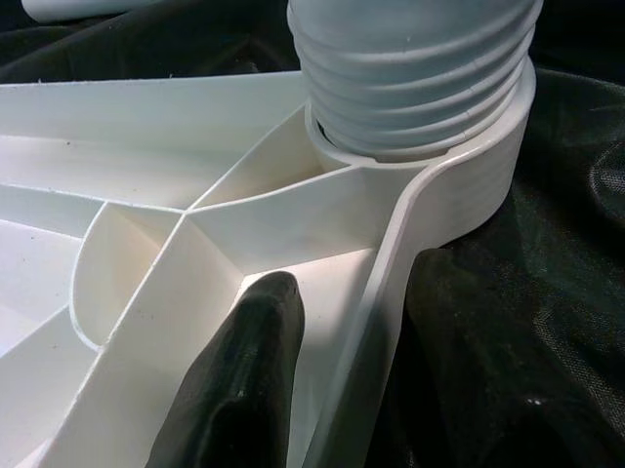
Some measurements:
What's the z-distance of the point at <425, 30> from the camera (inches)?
2.9 inches, roughly.
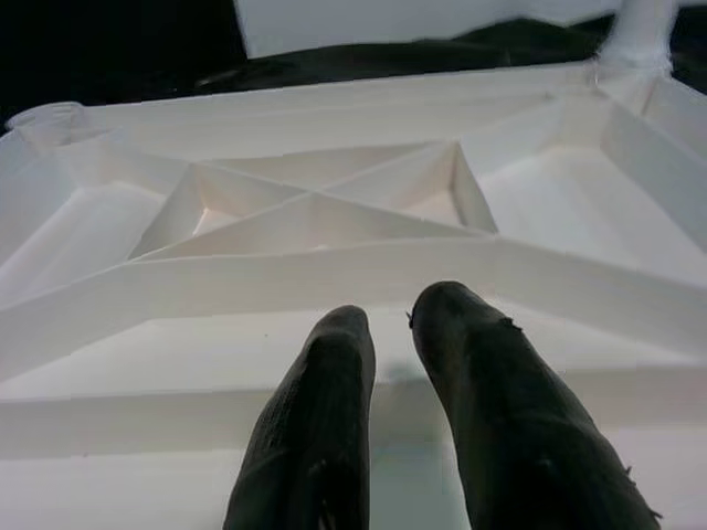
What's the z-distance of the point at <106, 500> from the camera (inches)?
5.4 inches, roughly.
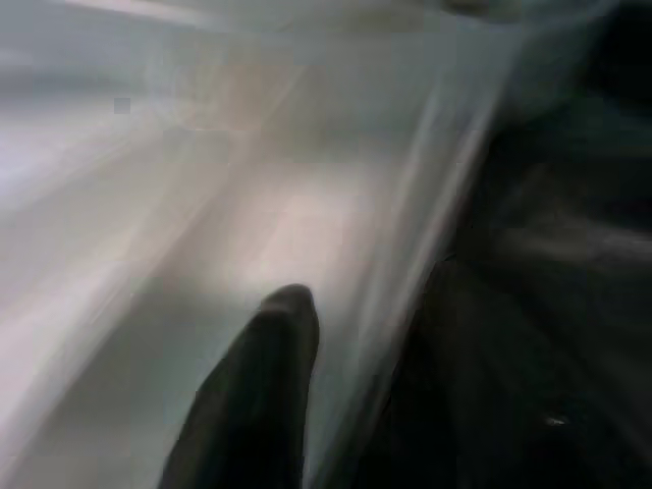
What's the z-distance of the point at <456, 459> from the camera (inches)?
2.8 inches, roughly.
